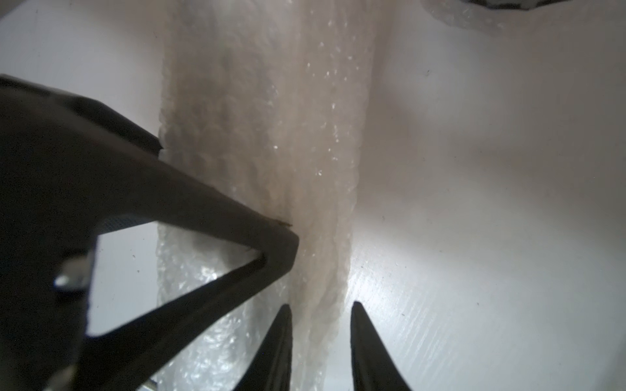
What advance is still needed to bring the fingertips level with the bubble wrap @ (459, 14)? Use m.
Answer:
0.113 m
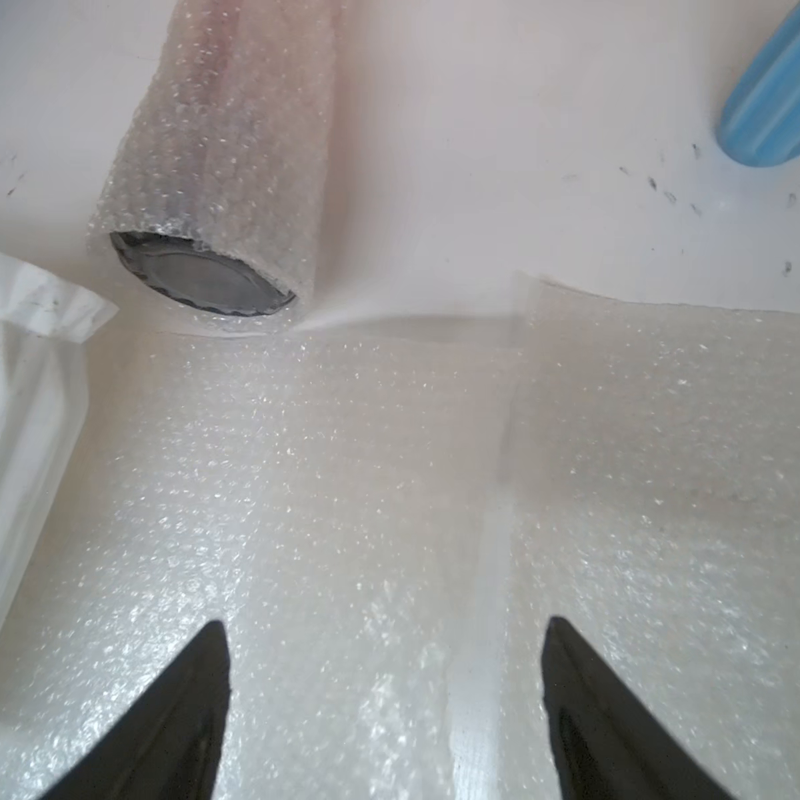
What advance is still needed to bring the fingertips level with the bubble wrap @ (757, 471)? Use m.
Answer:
0.144 m
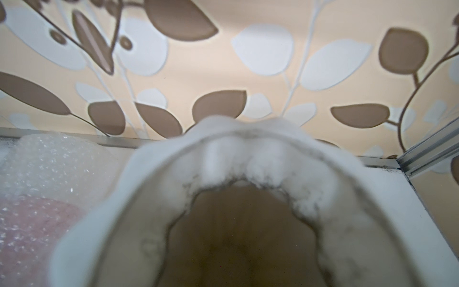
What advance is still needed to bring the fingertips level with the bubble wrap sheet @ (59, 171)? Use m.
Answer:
0.110 m
